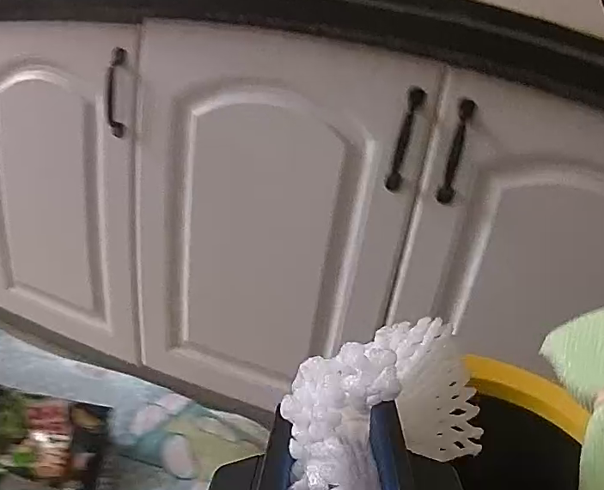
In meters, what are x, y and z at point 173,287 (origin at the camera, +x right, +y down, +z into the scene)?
(-0.199, 0.063, 0.805)

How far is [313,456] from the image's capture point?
106mm

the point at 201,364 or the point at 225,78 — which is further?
the point at 201,364

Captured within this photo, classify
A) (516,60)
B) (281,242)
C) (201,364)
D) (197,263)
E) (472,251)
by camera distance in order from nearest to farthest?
(516,60) < (472,251) < (281,242) < (197,263) < (201,364)

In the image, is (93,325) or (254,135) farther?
(93,325)

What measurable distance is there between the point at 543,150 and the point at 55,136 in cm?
69.0

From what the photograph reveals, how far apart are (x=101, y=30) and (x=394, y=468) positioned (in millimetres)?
726

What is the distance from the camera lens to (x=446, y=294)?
0.660 m

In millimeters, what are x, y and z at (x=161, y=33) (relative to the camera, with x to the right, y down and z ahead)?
(-182, -277, 633)

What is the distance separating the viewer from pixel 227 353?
2.723 ft

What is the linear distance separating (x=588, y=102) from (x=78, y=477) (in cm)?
56.3

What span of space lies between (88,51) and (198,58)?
0.180 m

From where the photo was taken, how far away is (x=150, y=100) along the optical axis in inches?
26.76

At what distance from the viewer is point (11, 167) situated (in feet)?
2.683

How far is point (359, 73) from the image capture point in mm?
581

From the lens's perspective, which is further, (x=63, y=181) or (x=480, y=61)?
(x=63, y=181)

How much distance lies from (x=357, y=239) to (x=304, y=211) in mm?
77

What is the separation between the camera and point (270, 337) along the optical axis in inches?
30.88

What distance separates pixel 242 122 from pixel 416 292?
1.017 feet

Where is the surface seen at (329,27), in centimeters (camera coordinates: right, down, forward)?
(2.8, -24.4, 55.7)

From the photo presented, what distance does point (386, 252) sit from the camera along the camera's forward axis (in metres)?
0.664

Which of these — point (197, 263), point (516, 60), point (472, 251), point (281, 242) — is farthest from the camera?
point (197, 263)

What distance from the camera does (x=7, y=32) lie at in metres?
0.706
